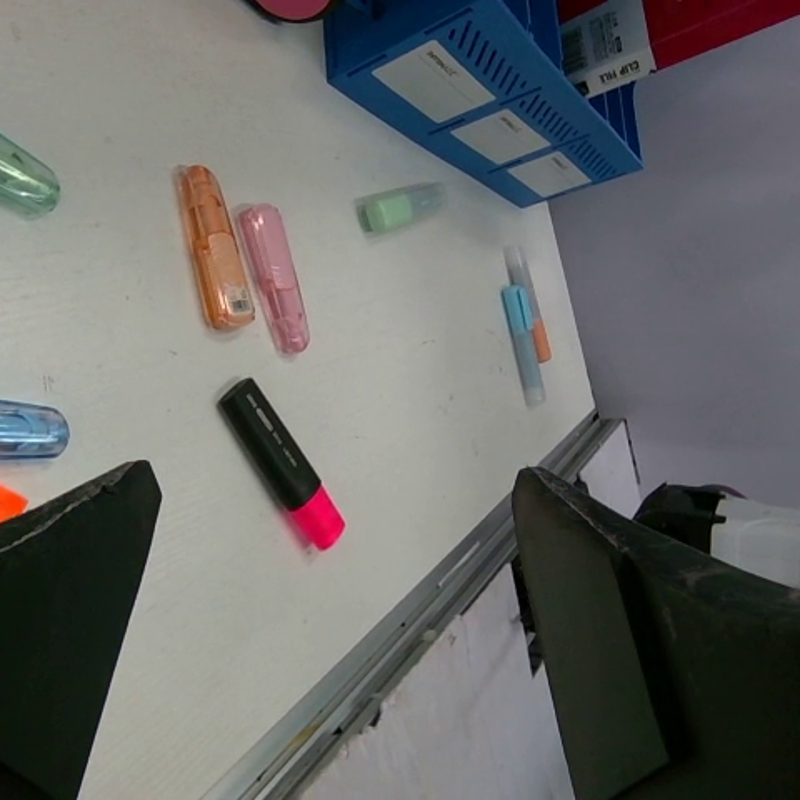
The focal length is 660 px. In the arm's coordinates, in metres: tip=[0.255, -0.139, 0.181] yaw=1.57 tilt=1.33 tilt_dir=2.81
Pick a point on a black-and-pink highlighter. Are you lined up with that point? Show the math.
Black-and-pink highlighter: at (270, 445)
Spot straight below the gripper: (3, 524)
Offset right in the image ≈ 0.124 m
Offset up in the image ≈ 0.051 m
Image right, in the arm's axes = (cos(yaw), sin(yaw)) = (cos(1.57), sin(1.57)) = (0.001, 1.000)
Image up, in the arm's axes = (-sin(yaw), cos(yaw)) = (-1.000, 0.001)
Move = offset right × image right + offset up × image up = 0.124 × (0.001, 1.000) + 0.051 × (-1.000, 0.001) = (-0.051, 0.124) m
Target = tip + move = (0.255, -0.139) + (-0.051, 0.124) = (0.204, -0.015) m
Distance to move = √((-0.051)² + 0.124²) = 0.134 m
Lined up (within 0.02 m)? 0.134 ≥ 0.02, so no
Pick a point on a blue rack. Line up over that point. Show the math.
Blue rack: at (462, 75)
Spot straight below the gripper: (3, 524)
Offset right in the image ≈ 0.219 m
Offset up in the image ≈ 0.316 m
Image right, in the arm's axes = (cos(yaw), sin(yaw)) = (cos(1.57), sin(1.57)) = (0.001, 1.000)
Image up, in the arm's axes = (-sin(yaw), cos(yaw)) = (-1.000, 0.001)
Move = offset right × image right + offset up × image up = 0.219 × (0.001, 1.000) + 0.316 × (-1.000, 0.001) = (-0.316, 0.219) m
Target = tip + move = (0.255, -0.139) + (-0.316, 0.219) = (-0.061, 0.080) m
Distance to move = √((-0.316)² + 0.219²) = 0.384 m
Lined up already (within 0.02 m)? 0.384 ≥ 0.02, so no
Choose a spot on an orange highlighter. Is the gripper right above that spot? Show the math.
Orange highlighter: at (207, 224)
Spot straight below the gripper: (3, 524)
Offset right in the image ≈ 0.071 m
Offset up in the image ≈ 0.157 m
Image right, in the arm's axes = (cos(yaw), sin(yaw)) = (cos(1.57), sin(1.57)) = (0.001, 1.000)
Image up, in the arm's axes = (-sin(yaw), cos(yaw)) = (-1.000, 0.001)
Move = offset right × image right + offset up × image up = 0.071 × (0.001, 1.000) + 0.157 × (-1.000, 0.001) = (-0.157, 0.071) m
Target = tip + move = (0.255, -0.139) + (-0.157, 0.071) = (0.098, -0.068) m
Distance to move = √((-0.157)² + 0.071²) = 0.172 m
Lined up (within 0.02 m)? 0.172 ≥ 0.02, so no
